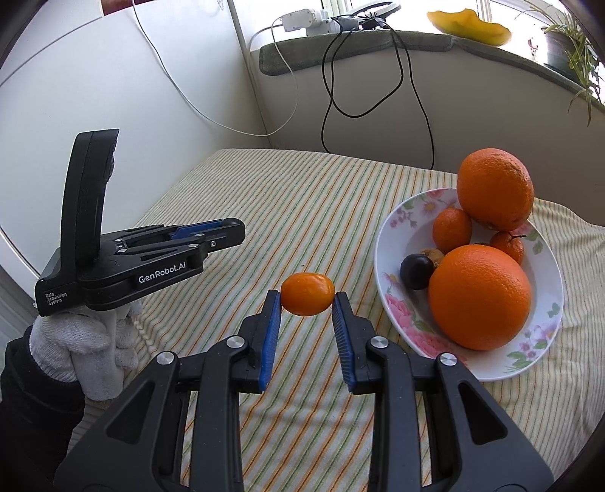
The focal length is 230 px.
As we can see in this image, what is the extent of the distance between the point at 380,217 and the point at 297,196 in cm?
10.3

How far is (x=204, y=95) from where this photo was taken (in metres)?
0.389

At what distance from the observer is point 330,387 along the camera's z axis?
13.1cm

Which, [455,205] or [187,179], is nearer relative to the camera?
[455,205]

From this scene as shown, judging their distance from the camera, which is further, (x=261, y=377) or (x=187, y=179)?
(x=187, y=179)

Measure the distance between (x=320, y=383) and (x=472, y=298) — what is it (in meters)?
0.109

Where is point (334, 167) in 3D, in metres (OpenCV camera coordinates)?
(0.041, -0.098, 0.307)

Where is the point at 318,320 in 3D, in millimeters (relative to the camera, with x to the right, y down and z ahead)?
(11, 62, 171)

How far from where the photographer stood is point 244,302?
19.2cm

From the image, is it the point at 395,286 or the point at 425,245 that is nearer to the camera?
the point at 395,286

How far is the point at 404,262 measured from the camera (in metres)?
0.153

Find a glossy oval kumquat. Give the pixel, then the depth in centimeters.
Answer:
(307, 294), 11.1 centimeters

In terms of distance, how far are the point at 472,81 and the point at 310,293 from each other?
453 millimetres

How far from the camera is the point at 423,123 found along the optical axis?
37.9cm

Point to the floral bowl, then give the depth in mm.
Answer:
[393,223], 182 mm

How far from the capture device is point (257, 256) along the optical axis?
22.8cm

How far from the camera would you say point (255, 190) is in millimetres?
308

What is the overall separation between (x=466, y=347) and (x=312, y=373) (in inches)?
4.09

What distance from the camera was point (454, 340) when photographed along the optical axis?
112 millimetres
